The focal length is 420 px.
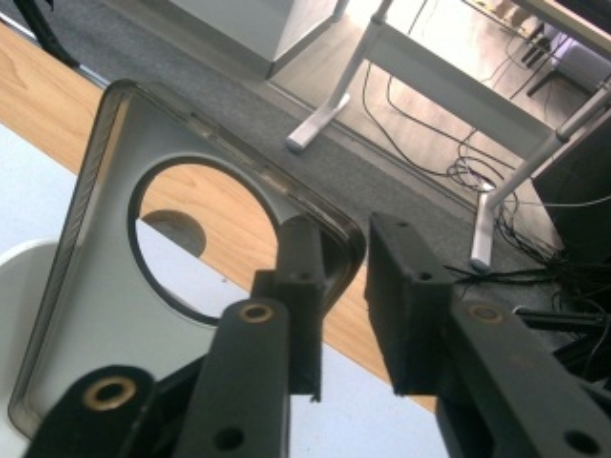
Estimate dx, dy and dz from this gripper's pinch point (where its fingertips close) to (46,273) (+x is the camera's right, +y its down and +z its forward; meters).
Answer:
(-0.099, 0.009, 0.031)

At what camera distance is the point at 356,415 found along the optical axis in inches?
9.60

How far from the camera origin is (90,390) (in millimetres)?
56

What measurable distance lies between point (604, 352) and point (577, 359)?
0.088 m

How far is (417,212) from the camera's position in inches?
60.09

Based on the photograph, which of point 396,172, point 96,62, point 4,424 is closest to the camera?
point 4,424

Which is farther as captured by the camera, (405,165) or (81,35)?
(405,165)

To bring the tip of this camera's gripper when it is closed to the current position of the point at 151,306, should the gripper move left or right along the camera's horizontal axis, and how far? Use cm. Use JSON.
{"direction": "left", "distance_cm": 5.6}

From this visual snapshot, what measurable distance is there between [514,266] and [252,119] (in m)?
1.114

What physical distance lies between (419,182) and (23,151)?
1527mm

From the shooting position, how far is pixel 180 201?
0.324 m

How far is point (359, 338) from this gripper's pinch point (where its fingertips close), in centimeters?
20.0

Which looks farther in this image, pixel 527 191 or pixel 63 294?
pixel 527 191

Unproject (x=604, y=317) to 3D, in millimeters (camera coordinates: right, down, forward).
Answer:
(771, 229, 1065)

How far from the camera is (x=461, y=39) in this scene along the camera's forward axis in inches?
93.42

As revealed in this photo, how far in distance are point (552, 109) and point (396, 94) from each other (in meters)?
1.148

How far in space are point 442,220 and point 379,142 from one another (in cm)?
42.0

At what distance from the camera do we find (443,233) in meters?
1.514

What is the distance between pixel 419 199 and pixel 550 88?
1825 mm

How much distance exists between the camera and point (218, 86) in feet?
5.064

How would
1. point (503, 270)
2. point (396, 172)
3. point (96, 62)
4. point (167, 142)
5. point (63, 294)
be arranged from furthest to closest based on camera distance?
point (396, 172), point (503, 270), point (96, 62), point (63, 294), point (167, 142)

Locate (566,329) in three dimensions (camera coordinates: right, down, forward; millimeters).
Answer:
(714, 275, 1132)

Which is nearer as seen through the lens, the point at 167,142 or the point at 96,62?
the point at 167,142

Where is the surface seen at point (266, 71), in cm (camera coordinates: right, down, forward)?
(-15.8, -63.7, 167.5)

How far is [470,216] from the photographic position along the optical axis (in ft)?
5.424

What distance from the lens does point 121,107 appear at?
0.319 ft

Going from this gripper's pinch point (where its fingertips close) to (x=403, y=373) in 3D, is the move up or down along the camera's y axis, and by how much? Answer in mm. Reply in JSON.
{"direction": "down", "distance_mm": 20}
